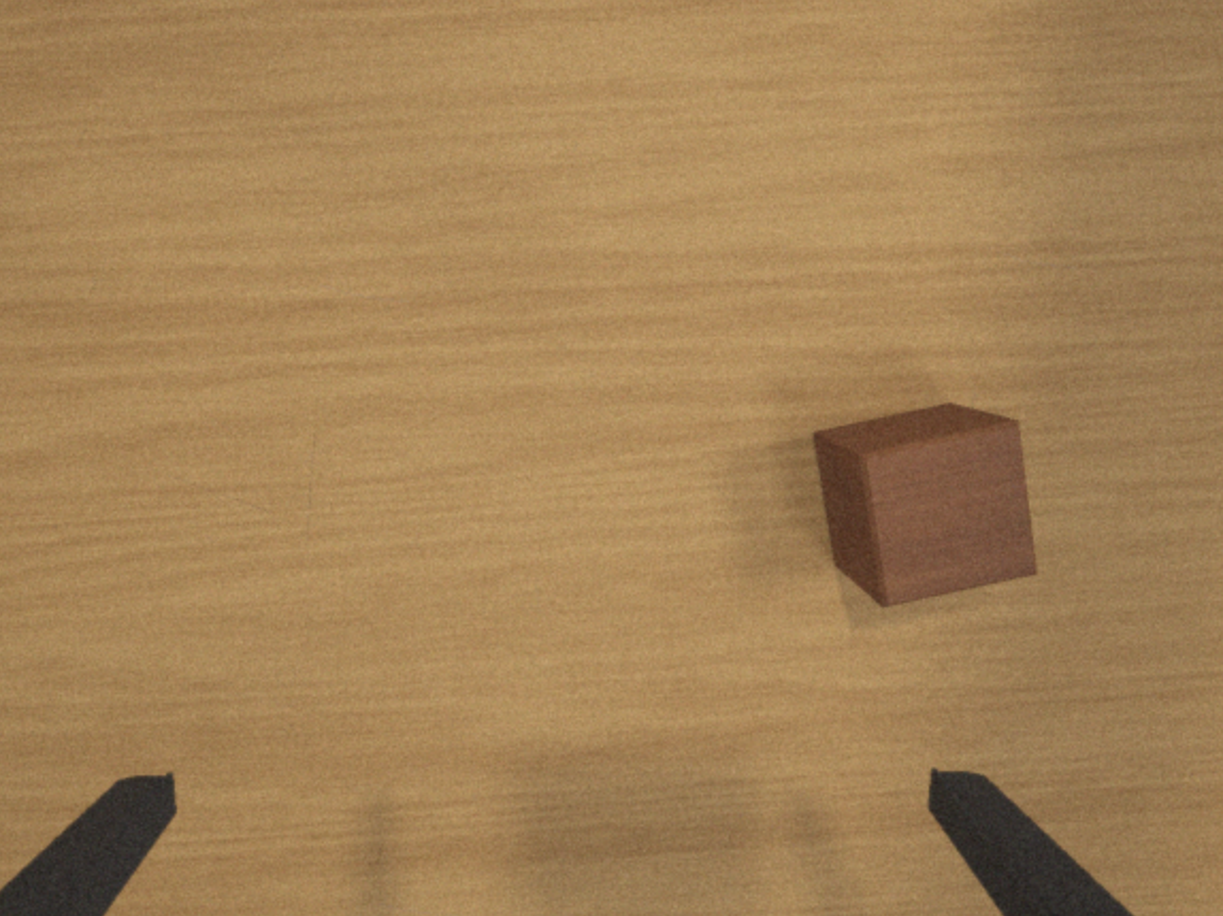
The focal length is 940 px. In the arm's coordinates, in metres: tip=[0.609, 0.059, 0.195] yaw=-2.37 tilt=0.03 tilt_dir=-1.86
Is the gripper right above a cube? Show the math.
Cube: pixel (927, 501)
Going straight down, the gripper lands at: (541, 541)
Gap right in the picture: about 0.081 m
Gap up in the picture: about 0.017 m
Picture right, in the arm's axes = (cos(yaw), sin(yaw)) = (cos(-2.37), sin(-2.37)) = (-0.717, -0.697)
Picture up, in the arm's axes = (-sin(yaw), cos(yaw)) = (0.697, -0.717)
Move = gap right * picture right + gap up * picture up = 0.081 * (-0.717, -0.697) + 0.017 * (0.697, -0.717) = (-0.046, -0.069) m
Target = tip + move = (0.609, 0.059) + (-0.046, -0.069) = (0.563, -0.010) m
Length of the move = sqrt((-0.046)^2 + (-0.069)^2) = 0.083 m
Lined up (within 0.02 m)? 0.083 >= 0.02, so no
